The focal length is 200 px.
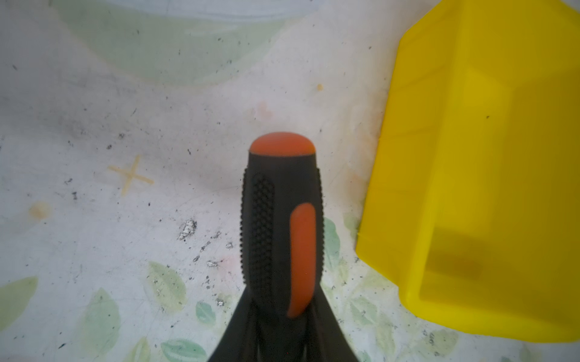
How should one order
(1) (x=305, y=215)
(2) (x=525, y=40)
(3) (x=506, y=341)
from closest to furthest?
(1) (x=305, y=215) → (2) (x=525, y=40) → (3) (x=506, y=341)

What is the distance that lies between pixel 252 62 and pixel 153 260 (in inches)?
6.97

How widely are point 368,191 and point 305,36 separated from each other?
15.2 centimetres

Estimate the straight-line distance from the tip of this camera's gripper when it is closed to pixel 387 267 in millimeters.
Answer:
95

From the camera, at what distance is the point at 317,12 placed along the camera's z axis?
196mm

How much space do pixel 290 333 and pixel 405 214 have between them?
0.116 m

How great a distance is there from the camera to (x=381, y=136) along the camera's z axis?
0.202 metres

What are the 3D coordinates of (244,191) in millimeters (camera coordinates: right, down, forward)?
(-13, 5, 66)

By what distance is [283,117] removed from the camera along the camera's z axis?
18.7 centimetres

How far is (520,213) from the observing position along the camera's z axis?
21.3 centimetres

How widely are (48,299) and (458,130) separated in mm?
396

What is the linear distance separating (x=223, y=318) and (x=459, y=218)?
0.857 ft

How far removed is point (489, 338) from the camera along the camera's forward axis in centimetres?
24.0

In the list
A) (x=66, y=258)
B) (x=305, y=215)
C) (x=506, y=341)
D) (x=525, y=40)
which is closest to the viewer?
(x=305, y=215)

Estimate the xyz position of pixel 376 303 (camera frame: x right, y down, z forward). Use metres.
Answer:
(0.094, 0.122, 0.206)

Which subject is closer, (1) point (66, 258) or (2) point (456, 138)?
(1) point (66, 258)

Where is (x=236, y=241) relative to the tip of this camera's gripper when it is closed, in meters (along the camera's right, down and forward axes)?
(-0.041, 0.004, 0.083)

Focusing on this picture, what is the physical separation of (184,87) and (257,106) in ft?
0.201

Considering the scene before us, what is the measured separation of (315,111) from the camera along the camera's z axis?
194 mm

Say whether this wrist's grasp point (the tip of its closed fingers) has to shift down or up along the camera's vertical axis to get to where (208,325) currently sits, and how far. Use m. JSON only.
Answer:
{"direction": "down", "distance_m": 0.068}

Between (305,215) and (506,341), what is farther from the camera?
(506,341)

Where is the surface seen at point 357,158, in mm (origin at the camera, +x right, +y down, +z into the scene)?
(73, -16, 202)

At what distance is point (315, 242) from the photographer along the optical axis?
6.4 centimetres

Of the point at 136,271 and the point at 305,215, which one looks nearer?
the point at 305,215

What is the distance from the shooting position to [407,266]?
131mm

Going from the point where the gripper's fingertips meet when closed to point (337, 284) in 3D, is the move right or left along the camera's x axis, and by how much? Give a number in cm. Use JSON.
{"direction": "right", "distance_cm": 5.3}

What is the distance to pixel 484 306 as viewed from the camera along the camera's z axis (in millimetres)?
148
